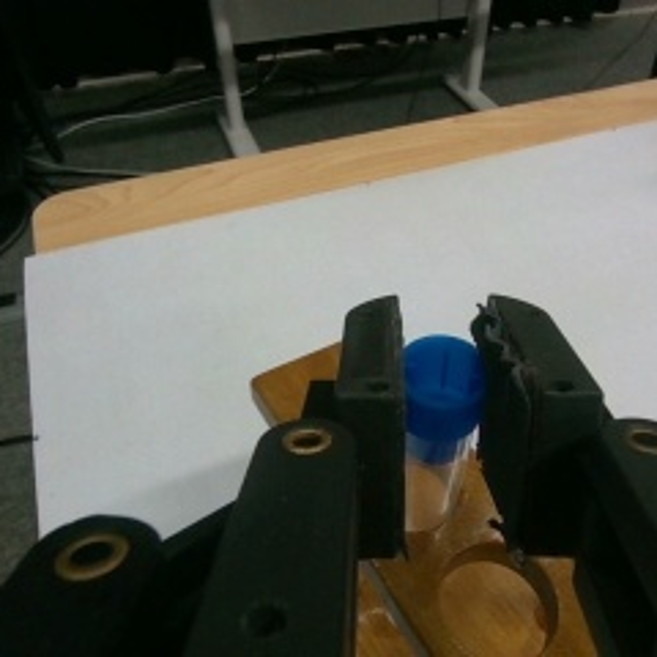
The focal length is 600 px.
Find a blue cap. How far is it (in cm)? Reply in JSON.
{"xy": [439, 357], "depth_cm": 9.3}
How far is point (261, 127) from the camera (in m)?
1.746
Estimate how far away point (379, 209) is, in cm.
35.8
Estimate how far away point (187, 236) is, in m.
0.333
